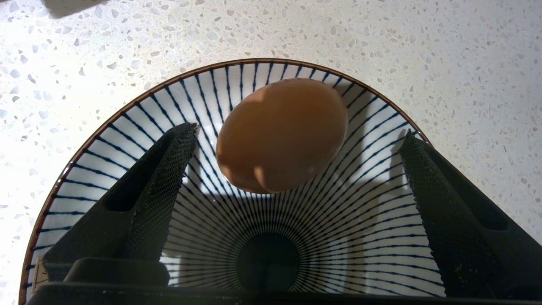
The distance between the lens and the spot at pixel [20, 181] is 12.3 centimeters.
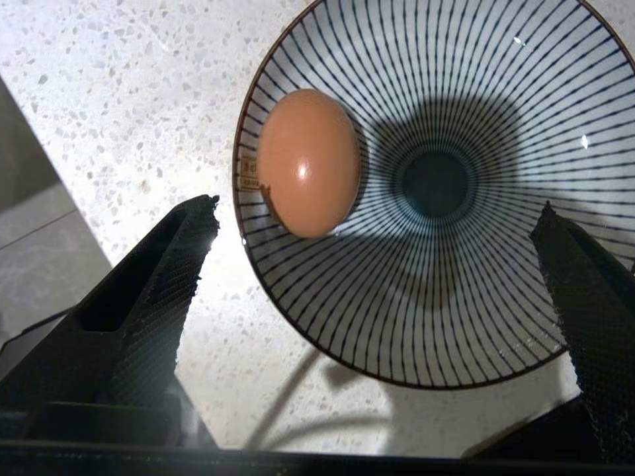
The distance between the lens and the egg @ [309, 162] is 14.4 centimeters.
